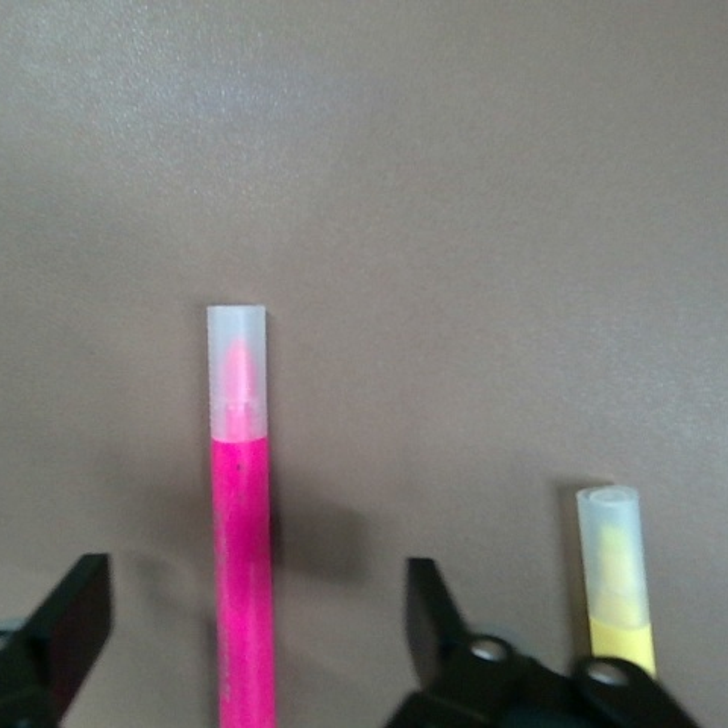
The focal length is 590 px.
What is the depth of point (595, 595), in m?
0.159
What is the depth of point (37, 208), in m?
0.159
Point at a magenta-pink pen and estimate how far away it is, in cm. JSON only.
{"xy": [240, 530], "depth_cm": 15.4}
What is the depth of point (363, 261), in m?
0.158
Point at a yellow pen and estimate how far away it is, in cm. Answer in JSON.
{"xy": [615, 584], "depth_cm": 15.7}
